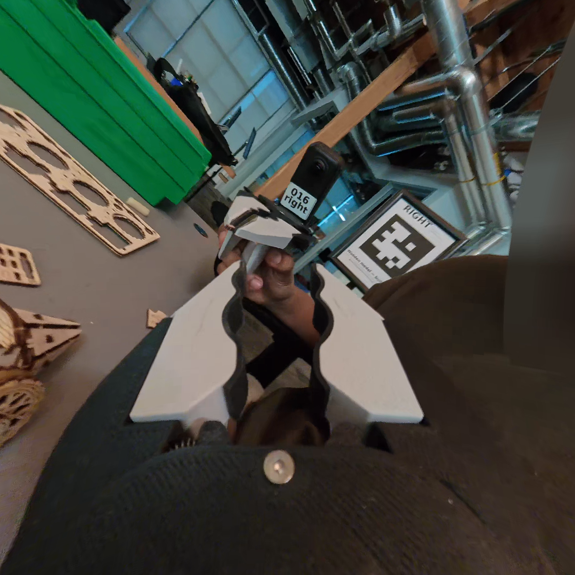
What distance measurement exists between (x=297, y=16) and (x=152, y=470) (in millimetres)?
5663

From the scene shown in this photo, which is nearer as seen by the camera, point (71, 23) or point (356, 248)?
point (71, 23)

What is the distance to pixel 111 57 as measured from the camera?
283 millimetres

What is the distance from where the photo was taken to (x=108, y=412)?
0.062 meters

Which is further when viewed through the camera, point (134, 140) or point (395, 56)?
point (395, 56)

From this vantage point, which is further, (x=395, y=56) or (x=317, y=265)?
(x=395, y=56)

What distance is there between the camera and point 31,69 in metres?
0.280

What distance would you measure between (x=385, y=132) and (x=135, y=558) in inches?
174.98

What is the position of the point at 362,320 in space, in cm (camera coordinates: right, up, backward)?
(2.7, -1.2, -9.3)

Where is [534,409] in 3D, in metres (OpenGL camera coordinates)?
(0.171, -0.085, -0.181)

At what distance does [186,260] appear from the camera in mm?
337

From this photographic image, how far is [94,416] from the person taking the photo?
2.42 inches

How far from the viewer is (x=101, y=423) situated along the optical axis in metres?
0.060

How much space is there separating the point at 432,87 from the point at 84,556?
2.973 m

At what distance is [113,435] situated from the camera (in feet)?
0.189

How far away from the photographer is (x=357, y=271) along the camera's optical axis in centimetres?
79.4

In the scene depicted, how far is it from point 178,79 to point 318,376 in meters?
1.718
